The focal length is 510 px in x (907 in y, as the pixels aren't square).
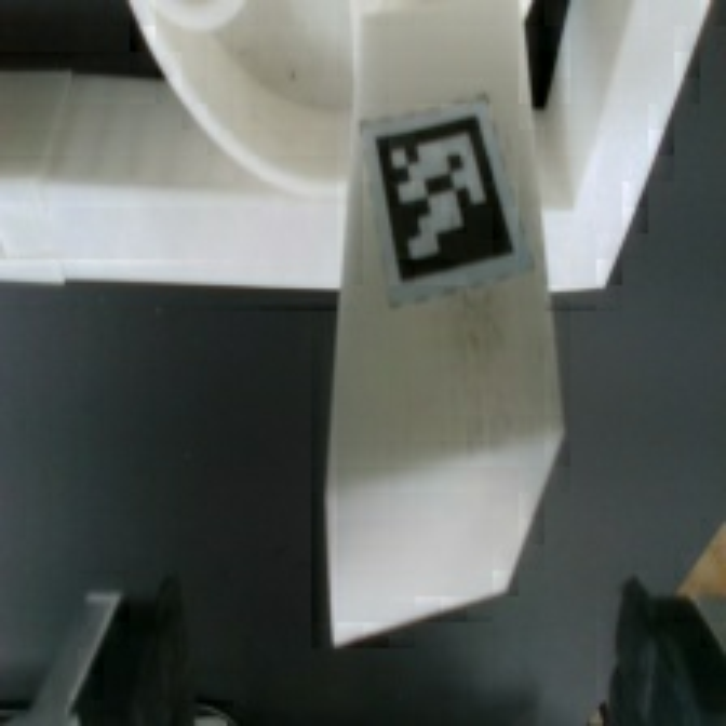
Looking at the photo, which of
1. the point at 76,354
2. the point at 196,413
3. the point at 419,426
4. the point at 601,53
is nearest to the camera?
the point at 419,426

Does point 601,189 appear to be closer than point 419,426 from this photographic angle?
No

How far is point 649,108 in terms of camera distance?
141mm

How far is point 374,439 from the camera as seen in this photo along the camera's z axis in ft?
0.252

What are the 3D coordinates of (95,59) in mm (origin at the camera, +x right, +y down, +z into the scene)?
(-83, -51, 156)

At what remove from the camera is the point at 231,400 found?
22.8 centimetres

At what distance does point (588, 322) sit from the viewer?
0.221m

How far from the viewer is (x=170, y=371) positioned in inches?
8.53

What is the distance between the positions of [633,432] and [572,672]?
0.178m

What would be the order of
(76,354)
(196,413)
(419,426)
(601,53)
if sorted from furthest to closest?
1. (196,413)
2. (76,354)
3. (601,53)
4. (419,426)

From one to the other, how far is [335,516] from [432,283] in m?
0.028

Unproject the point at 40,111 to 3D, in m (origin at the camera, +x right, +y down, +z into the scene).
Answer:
(-0.097, -0.041, 0.152)

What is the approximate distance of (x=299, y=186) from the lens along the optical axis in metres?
0.149

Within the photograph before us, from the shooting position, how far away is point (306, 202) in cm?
15.2

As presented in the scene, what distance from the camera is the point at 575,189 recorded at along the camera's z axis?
6.08 inches

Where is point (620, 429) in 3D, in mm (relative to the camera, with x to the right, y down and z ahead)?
(126, 20, 257)

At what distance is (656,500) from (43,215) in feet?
0.984

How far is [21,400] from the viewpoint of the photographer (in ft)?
0.717

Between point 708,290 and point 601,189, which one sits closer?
point 601,189

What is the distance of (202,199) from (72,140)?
3.9 centimetres

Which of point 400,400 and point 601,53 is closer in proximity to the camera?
point 400,400

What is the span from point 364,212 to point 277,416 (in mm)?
151

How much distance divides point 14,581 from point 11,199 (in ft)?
0.632
